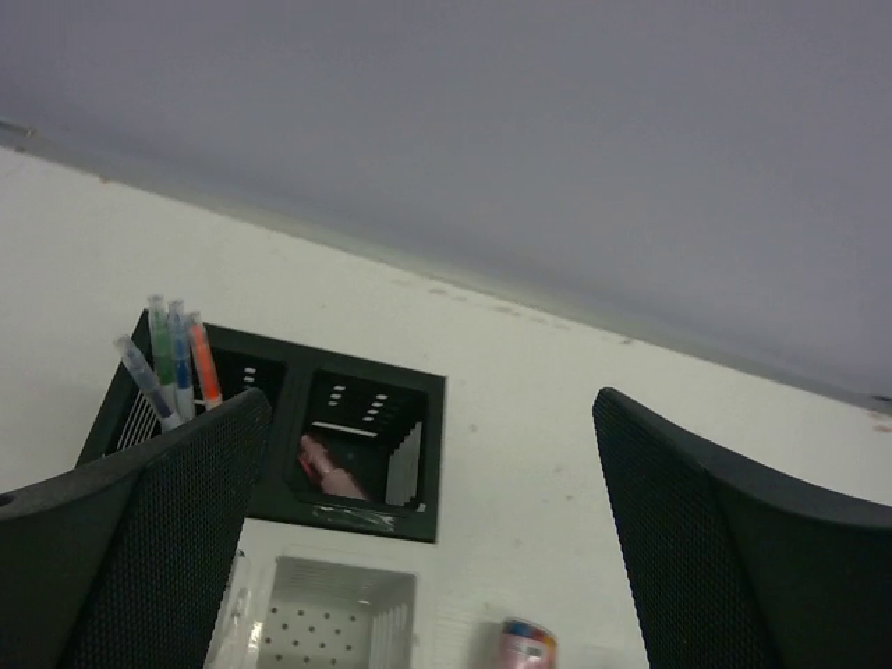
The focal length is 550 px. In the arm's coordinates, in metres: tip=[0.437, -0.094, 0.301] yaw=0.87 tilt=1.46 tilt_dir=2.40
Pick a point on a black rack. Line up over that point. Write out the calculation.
Black rack: pixel (364, 450)
Spot straight below the gripper: (323, 568)
Error right in the image ~ 0.029 m
Error up in the image ~ 0.103 m
Image right, in the arm's axes = (cos(yaw), sin(yaw)) = (cos(0.87), sin(0.87)) = (0.645, 0.764)
Image up, in the arm's axes = (-sin(yaw), cos(yaw)) = (-0.764, 0.645)
Move = error right * image right + error up * image up = 0.029 * (0.645, 0.764) + 0.103 * (-0.764, 0.645) = (-0.060, 0.089) m
Target = tip + move = (0.437, -0.094) + (-0.060, 0.089) = (0.377, -0.005) m
Length of the move = sqrt((-0.060)**2 + 0.089**2) = 0.107 m
Already lined up (within 0.02 m)? 0.107 >= 0.02, so no
